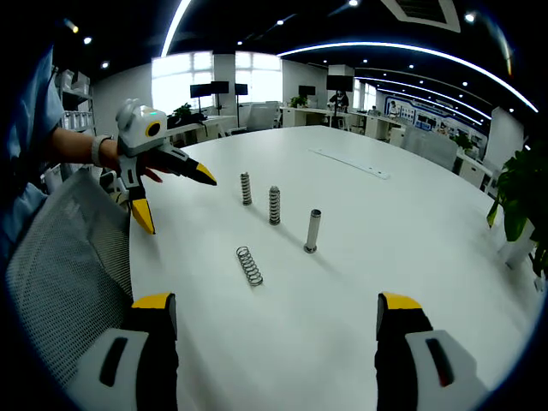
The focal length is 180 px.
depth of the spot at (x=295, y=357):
0.12 meters
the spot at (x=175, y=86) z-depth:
3.07 meters
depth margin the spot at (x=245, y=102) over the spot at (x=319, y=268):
4.05 meters
